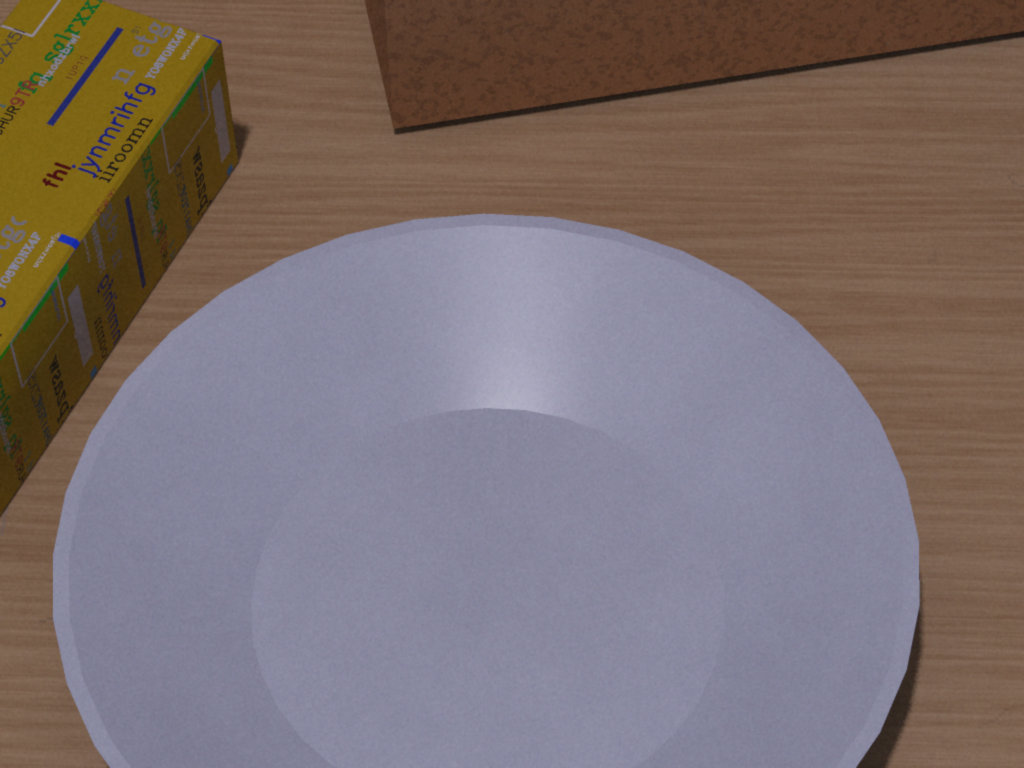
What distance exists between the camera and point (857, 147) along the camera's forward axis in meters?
0.609

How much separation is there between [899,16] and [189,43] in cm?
15.5

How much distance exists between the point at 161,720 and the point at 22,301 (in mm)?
87

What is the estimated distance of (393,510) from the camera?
21.65 inches

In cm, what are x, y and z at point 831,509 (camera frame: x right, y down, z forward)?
(6.1, 2.4, 53.5)

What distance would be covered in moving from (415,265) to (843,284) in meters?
0.091

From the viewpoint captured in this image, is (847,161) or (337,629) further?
(847,161)

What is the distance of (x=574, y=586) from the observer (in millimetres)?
539

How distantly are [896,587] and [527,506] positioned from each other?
0.251 feet

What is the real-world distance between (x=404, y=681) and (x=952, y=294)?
14.6 centimetres

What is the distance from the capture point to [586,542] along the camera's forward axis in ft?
1.788

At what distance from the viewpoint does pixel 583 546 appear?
544mm

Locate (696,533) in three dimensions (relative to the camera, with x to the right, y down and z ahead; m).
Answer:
(0.036, 0.029, 0.546)

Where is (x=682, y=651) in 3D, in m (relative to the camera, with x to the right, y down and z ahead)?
(0.032, 0.051, 0.530)

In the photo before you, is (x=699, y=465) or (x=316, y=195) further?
(x=316, y=195)

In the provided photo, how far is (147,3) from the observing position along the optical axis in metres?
0.637

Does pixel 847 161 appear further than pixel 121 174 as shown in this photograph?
Yes

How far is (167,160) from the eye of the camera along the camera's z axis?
1.877 feet

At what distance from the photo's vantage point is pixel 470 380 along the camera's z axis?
565 mm

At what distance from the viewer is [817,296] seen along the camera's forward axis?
58.5 centimetres

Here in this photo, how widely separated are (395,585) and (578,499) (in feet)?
0.133
